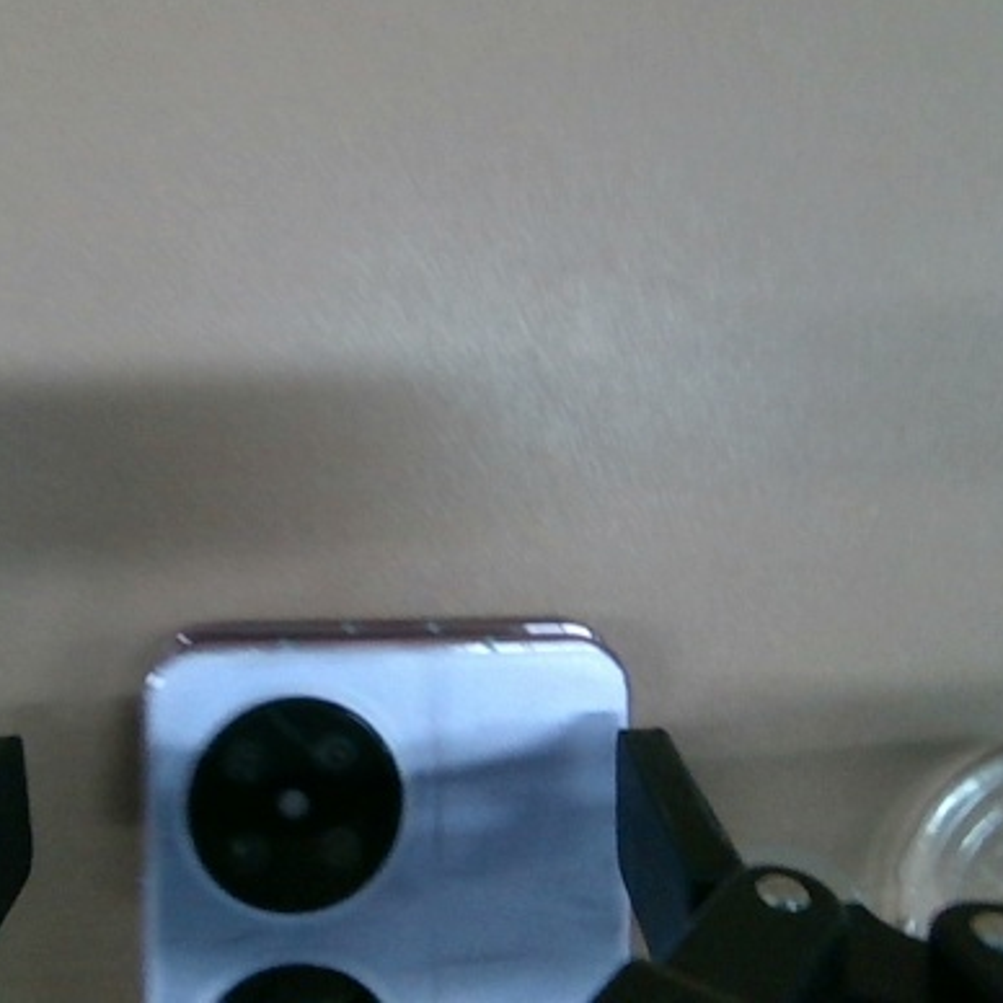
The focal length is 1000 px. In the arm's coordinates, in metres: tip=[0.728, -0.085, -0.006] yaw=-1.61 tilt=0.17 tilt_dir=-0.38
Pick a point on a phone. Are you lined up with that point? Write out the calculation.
Phone: pixel (327, 800)
Where the gripper would land: (323, 750)
Offset right in the picture ≈ 0.000 m
Offset up in the picture ≈ -0.006 m
Picture right, in the arm's axes = (cos(yaw), sin(yaw)) = (cos(-1.61), sin(-1.61)) = (-0.039, -0.999)
Picture up, in the arm's axes = (-sin(yaw), cos(yaw)) = (0.999, -0.039)
Move = offset right · picture right + offset up · picture up = 0.000 · (-0.039, -0.999) + (-0.006) · (0.999, -0.039) = (-0.006, 0.000) m
Goal = tip + move = (0.728, -0.085) + (-0.006, 0.000) = (0.722, -0.085) m
Length of the move = √((-0.006)² + 0.000²) = 0.006 m
Lined up (within 0.02 m)? 0.006 < 0.02, so yes
